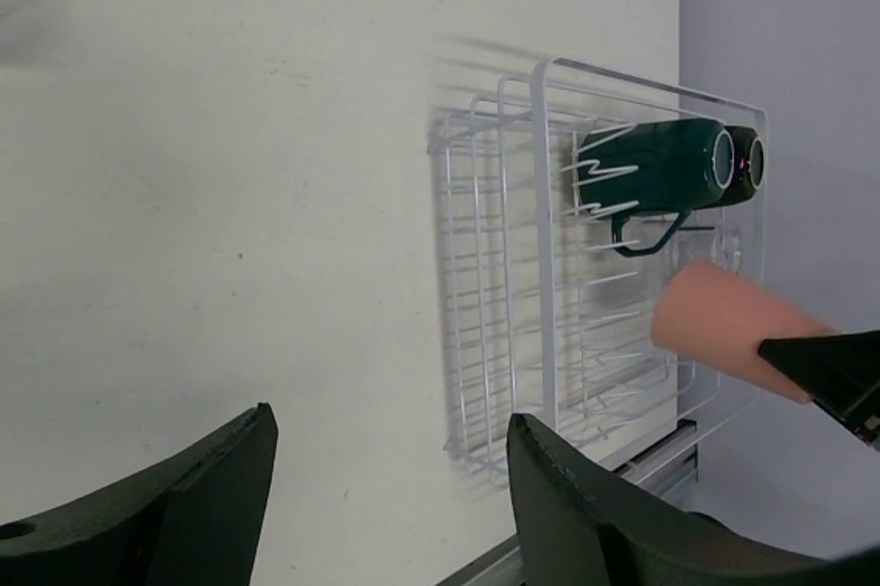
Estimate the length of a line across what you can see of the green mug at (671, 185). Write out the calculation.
True span: about 12.5 cm
Endpoints: (578, 197), (731, 178)
Span in the image = sqrt((731 - 578)^2 + (197 - 178)^2) = 154 px
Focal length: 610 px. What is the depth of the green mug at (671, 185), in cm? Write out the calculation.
Distance from the camera = focal length * true span / span in the image = 610 * 12.5 / 154 = 49.5 cm
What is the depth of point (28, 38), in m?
0.271
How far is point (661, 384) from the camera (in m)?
0.763
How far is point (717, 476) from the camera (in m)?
0.845
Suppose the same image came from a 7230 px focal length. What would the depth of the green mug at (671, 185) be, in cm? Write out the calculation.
Distance from the camera = focal length * true span / span in the image = 7230 * 12.5 / 154 = 586.9 cm
